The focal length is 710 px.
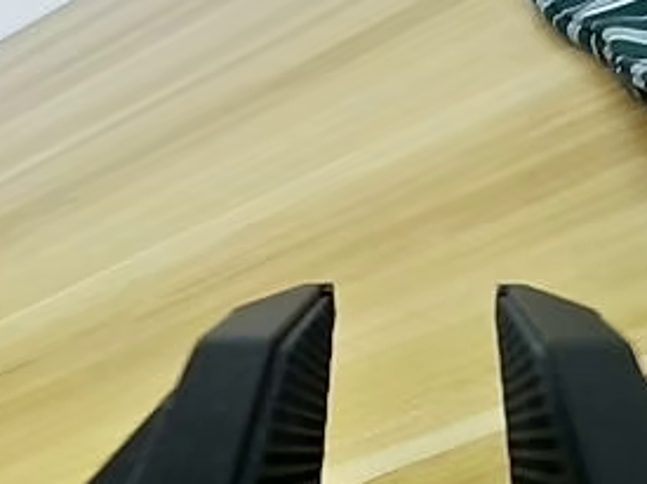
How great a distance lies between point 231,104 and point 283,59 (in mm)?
40

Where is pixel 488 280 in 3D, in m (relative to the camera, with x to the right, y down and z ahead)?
(0.048, 0.011, 0.205)

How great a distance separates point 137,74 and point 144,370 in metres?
0.307

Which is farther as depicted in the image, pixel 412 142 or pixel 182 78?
pixel 182 78

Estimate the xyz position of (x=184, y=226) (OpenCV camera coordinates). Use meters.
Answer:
(-0.059, -0.007, 0.313)

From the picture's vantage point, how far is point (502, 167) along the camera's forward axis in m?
0.237

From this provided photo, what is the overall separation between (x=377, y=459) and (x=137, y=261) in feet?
0.544

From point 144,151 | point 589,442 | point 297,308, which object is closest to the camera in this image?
point 589,442

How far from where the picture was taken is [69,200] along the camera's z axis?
399 mm

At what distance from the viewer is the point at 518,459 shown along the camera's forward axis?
0.266ft

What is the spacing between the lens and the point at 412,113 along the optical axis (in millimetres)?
288

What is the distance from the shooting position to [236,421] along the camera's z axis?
0.219ft

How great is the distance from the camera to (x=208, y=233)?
301mm

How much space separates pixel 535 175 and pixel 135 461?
0.615 ft

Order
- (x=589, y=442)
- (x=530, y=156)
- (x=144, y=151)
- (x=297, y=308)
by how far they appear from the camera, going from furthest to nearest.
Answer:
1. (x=144, y=151)
2. (x=530, y=156)
3. (x=297, y=308)
4. (x=589, y=442)

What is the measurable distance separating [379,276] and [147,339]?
0.094m

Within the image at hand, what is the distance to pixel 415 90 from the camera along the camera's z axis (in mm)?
301

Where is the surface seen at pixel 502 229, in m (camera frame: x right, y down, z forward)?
(0.056, -0.004, 0.216)

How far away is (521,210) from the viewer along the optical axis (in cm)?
21.8

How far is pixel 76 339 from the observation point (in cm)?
29.0

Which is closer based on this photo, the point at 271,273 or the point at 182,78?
the point at 271,273

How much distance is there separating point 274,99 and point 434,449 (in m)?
0.232
